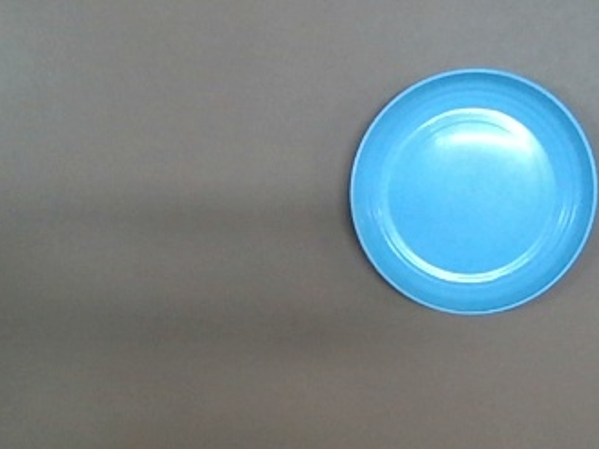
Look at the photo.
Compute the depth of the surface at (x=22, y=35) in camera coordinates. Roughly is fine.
roughly 62 centimeters
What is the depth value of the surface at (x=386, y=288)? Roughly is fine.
roughly 59 centimeters
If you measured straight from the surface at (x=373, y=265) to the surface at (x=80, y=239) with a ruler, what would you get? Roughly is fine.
roughly 26 centimeters
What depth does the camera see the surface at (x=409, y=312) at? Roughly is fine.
roughly 59 centimeters
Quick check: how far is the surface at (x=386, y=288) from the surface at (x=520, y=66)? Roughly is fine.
roughly 21 centimeters
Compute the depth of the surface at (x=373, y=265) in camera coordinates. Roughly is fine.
roughly 57 centimeters
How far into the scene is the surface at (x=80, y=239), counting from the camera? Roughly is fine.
roughly 63 centimeters
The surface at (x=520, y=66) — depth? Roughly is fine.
roughly 55 centimeters
